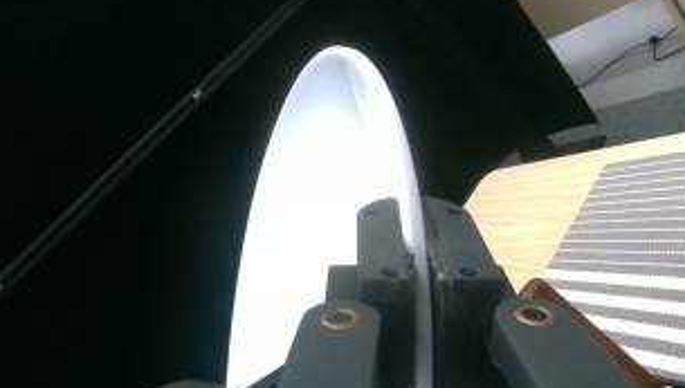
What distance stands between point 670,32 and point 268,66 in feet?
5.175

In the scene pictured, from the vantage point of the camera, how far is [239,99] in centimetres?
135.3

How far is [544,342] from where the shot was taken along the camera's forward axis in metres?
0.062

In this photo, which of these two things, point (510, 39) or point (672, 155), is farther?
point (510, 39)

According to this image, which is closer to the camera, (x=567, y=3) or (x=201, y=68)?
(x=201, y=68)

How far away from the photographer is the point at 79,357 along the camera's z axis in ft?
3.759

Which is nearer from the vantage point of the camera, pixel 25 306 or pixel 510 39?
pixel 25 306

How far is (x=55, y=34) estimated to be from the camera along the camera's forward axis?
1179mm

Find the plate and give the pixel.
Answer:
(308, 227)

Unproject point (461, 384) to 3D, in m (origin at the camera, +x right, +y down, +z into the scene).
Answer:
(0.019, 0.030, 0.076)

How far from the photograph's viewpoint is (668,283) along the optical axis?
37.1 cm

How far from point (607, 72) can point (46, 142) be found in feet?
6.616

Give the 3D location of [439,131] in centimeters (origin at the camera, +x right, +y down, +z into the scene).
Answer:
(32.1, -20.8, 160.7)

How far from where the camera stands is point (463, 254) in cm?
8.2

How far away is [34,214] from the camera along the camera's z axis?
3.726ft

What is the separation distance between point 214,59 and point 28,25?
1.384 ft

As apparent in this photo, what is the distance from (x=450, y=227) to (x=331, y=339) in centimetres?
3.8

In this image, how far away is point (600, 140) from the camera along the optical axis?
5.395ft
